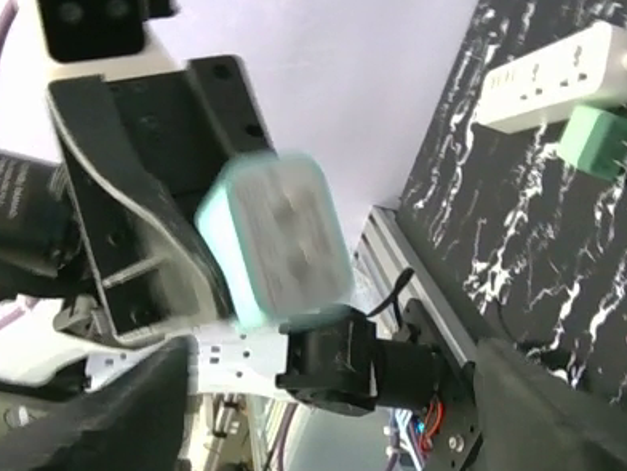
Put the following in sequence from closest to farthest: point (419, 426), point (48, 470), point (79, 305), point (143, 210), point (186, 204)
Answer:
point (48, 470) < point (143, 210) < point (186, 204) < point (79, 305) < point (419, 426)

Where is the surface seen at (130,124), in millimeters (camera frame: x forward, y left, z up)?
(251, 71, 43)

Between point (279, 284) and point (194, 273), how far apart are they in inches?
1.38

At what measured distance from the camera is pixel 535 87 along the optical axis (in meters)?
0.488

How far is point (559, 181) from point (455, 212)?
0.158 m

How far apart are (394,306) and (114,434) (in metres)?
0.601

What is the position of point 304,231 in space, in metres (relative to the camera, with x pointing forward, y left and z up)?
(0.152, 0.002, 0.001)

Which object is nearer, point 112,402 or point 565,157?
point 112,402

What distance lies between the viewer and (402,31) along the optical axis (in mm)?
747

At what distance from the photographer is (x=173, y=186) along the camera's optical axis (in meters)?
0.250

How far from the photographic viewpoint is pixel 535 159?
0.518 meters

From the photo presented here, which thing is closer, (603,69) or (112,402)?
(112,402)

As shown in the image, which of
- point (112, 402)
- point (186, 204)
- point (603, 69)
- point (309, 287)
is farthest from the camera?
point (603, 69)

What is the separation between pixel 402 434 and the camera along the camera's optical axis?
62.5 centimetres

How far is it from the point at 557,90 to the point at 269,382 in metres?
0.327

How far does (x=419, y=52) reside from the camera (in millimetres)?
761

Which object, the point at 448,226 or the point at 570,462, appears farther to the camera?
the point at 448,226

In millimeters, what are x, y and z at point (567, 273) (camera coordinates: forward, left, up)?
(450, -186, -28)

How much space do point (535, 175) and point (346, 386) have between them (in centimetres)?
23.4

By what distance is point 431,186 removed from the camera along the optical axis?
27.42 inches

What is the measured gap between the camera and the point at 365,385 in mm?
517

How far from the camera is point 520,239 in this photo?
1.687ft
